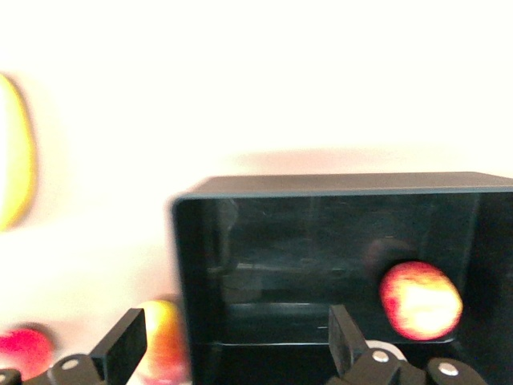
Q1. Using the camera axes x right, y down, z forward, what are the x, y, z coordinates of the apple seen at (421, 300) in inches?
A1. (6.2, 4.0, 11.8)

